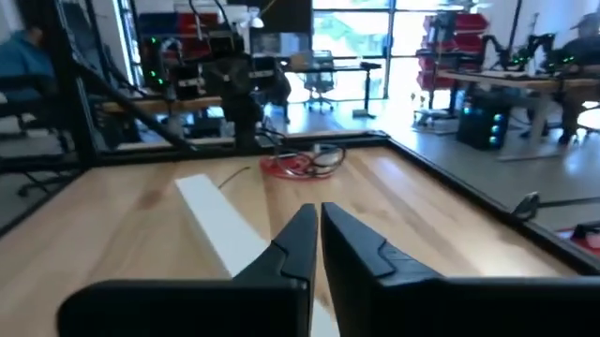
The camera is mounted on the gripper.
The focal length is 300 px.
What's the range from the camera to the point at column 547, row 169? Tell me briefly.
Close to 2.71m.
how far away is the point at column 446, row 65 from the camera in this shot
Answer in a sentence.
I'd estimate 3.72m.
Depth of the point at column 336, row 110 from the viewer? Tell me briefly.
Close to 4.25m.
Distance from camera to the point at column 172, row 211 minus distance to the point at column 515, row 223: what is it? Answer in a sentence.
I'd say 0.09m.
